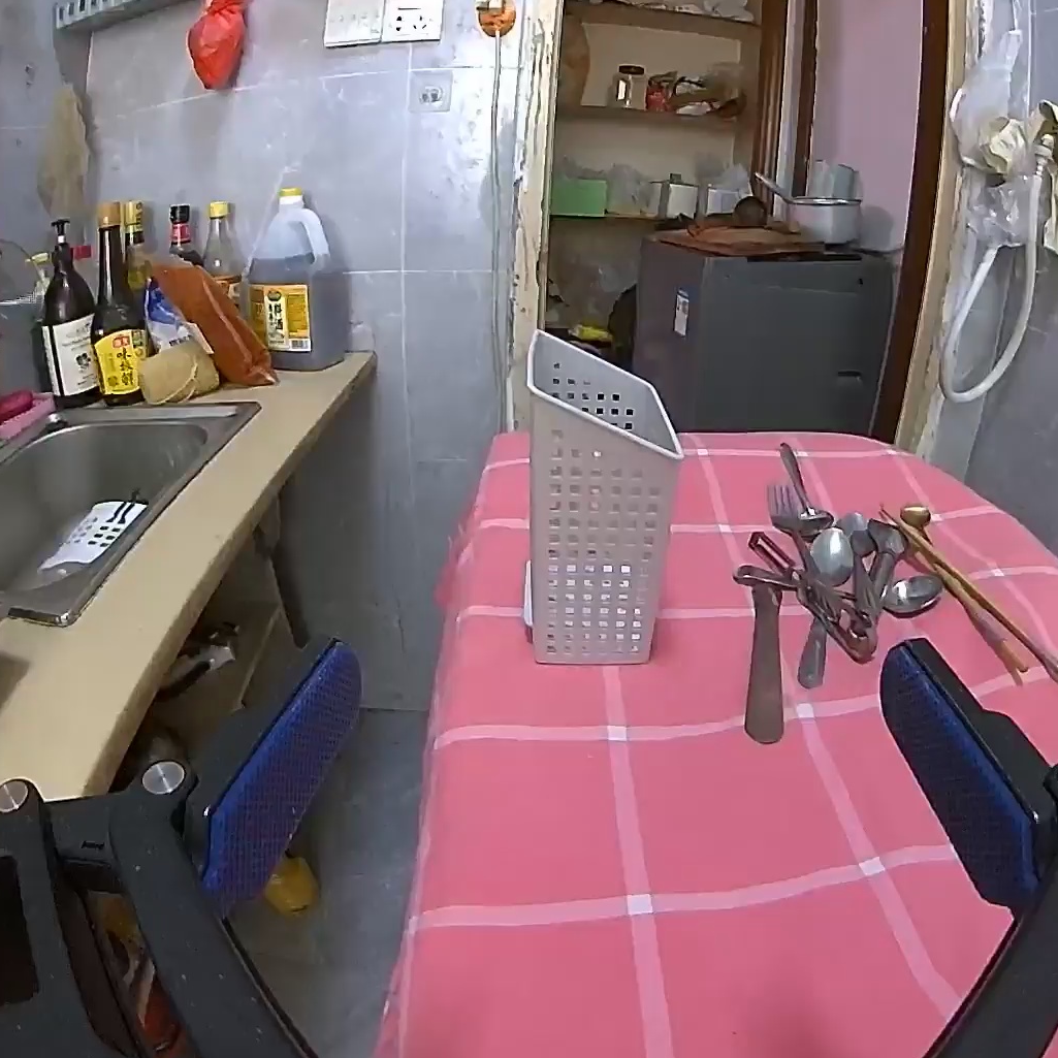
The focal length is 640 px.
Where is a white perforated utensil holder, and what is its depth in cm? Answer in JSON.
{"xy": [597, 507], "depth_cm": 31.2}
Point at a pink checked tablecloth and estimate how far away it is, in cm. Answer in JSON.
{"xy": [684, 827], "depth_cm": 24.7}
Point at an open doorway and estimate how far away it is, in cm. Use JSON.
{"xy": [736, 156], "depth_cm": 209.5}
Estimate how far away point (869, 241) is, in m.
1.48
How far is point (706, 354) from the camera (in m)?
1.34
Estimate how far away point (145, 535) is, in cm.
40.1
